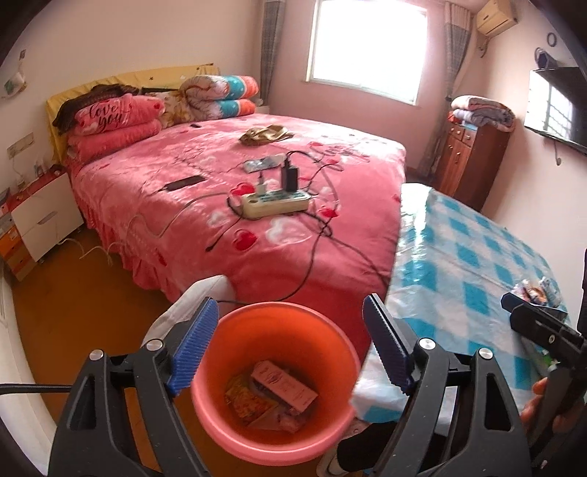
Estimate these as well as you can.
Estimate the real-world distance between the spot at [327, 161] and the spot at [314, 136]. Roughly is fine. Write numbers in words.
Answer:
Forty-seven centimetres.
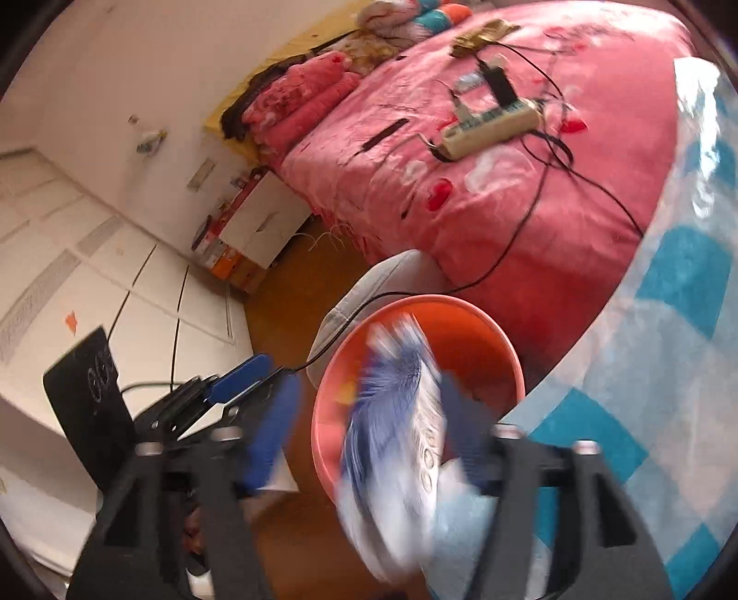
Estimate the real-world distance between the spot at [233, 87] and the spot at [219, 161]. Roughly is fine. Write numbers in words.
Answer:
Fifty-five centimetres.
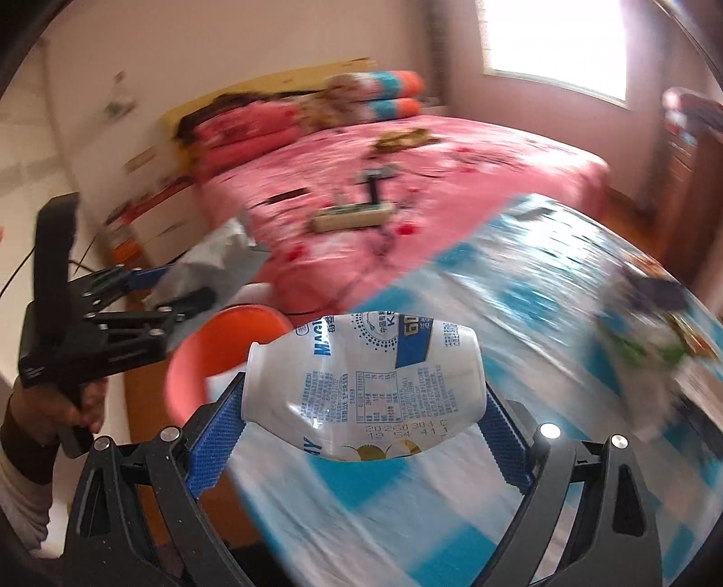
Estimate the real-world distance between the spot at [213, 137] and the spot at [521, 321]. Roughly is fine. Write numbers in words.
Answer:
One hundred sixty-five centimetres.
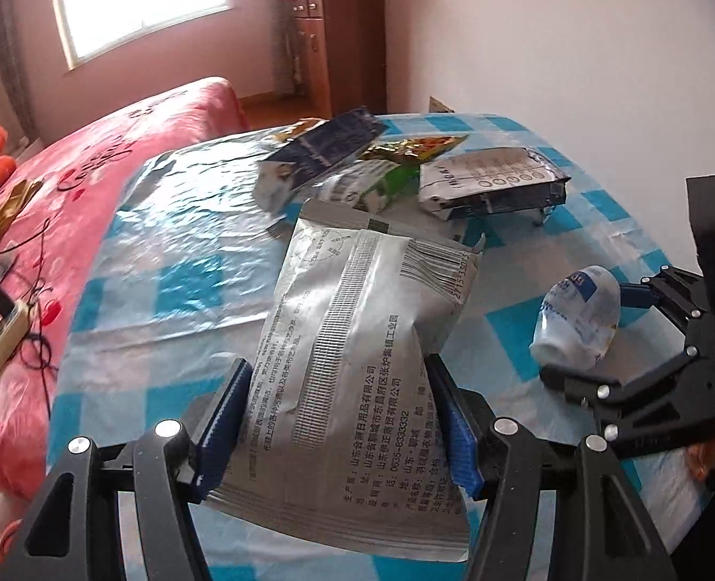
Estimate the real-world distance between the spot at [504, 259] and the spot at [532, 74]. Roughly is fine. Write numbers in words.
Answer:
Seventy centimetres.
